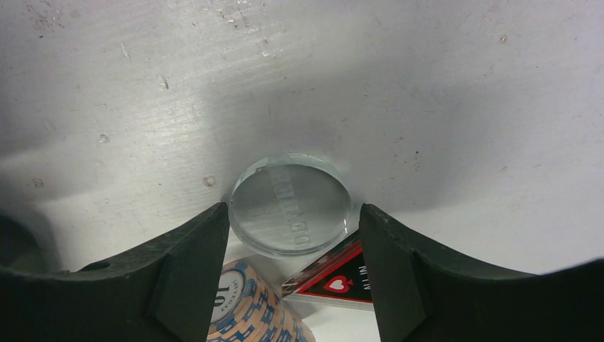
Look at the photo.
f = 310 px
From the camera, how far is point (258, 233), in cm?
I'd estimate 15.8 cm.
Looking at this photo, what's the depth of point (393, 107), in cm?
Estimated at 12.5 cm.
How far from the camera would you say point (458, 38) is, in cm?
Around 11.1 cm.
Does point (179, 52) appear deeper in the image than point (423, 294)? Return a boolean.
True
